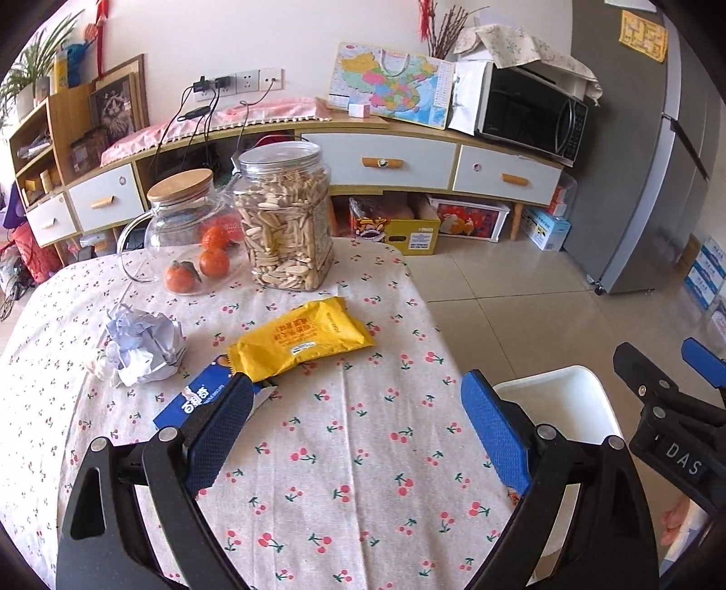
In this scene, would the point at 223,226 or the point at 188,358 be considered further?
the point at 223,226

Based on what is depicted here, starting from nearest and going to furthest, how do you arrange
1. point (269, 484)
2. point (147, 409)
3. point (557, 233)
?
1. point (269, 484)
2. point (147, 409)
3. point (557, 233)

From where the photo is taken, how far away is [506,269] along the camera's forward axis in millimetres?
903

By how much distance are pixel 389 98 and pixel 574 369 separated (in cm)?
92.9

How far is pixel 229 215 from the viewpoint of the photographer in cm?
29.2

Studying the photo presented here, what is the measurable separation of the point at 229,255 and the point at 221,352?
13.0 cm

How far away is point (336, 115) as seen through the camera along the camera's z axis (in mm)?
728

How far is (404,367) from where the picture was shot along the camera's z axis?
25.2cm

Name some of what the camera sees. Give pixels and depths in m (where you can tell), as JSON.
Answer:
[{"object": "crumpled white paper ball", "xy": [142, 347], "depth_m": 0.197}, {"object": "glass pitcher", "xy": [190, 218]}, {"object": "blue snack box", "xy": [204, 399]}, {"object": "yellow snack packet", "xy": [302, 338], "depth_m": 0.254}]

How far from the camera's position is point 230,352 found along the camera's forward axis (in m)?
0.233

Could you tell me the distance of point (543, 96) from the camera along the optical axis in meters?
0.554

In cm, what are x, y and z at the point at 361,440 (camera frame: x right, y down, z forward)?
(0.3, 10.8, 19.7)

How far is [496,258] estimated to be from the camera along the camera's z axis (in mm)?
941

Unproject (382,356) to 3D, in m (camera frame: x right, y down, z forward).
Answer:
(0.023, 0.051, 0.256)

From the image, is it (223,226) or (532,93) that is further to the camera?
(532,93)

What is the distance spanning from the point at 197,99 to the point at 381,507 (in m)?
1.194

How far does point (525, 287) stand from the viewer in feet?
2.751

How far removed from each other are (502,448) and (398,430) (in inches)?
5.69
